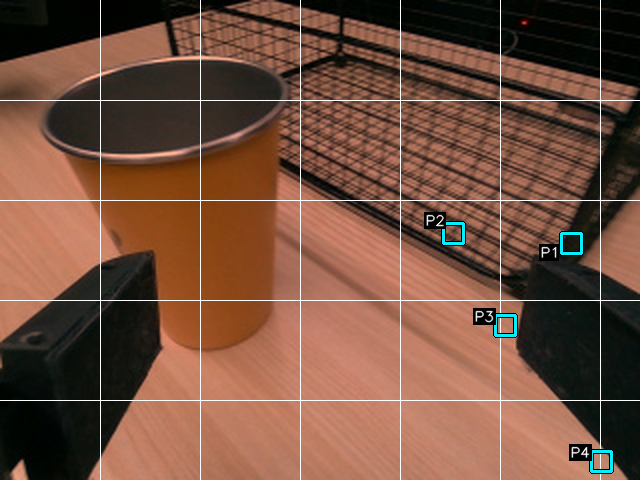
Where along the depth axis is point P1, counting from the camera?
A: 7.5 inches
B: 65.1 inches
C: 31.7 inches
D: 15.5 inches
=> A
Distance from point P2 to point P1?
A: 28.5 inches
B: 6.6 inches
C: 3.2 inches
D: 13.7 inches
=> C
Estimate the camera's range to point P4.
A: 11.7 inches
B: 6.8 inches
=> B
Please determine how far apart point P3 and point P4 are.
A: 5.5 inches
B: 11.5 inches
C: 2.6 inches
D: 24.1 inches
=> C
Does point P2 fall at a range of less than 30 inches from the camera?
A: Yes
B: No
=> A
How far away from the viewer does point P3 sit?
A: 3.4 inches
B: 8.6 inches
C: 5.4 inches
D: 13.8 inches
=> B
